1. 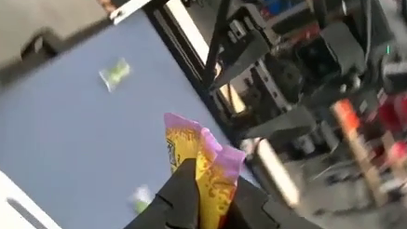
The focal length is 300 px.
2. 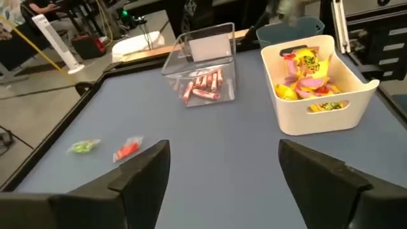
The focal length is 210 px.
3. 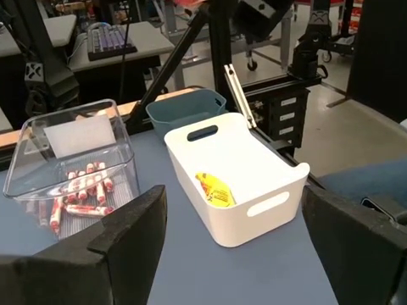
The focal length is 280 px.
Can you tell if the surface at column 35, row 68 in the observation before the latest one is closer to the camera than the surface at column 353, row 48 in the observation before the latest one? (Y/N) N
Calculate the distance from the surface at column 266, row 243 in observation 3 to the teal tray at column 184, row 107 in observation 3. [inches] The surface at column 266, row 243 in observation 3 and the teal tray at column 184, row 107 in observation 3 sit about 14.2 inches from each other.
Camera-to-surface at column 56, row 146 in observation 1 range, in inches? Along the camera's viewing axis, the surface at column 56, row 146 in observation 1 is 14.3 inches out.
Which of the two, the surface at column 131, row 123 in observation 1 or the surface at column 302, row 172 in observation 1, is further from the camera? Depth comparison of the surface at column 131, row 123 in observation 1 and the surface at column 302, row 172 in observation 1: the farther is the surface at column 302, row 172 in observation 1.
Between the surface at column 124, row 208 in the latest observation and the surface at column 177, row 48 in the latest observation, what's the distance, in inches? Measured in 3D, the distance from the surface at column 124, row 208 in the latest observation to the surface at column 177, row 48 in the latest observation is 20.8 inches.
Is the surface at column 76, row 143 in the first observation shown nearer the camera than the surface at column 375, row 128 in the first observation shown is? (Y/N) Y
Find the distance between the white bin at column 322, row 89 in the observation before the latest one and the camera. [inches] As far as I can tell, the white bin at column 322, row 89 in the observation before the latest one is 14.3 inches from the camera.
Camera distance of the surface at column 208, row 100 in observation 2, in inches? In camera coordinates, the surface at column 208, row 100 in observation 2 has a depth of 18.2 inches.
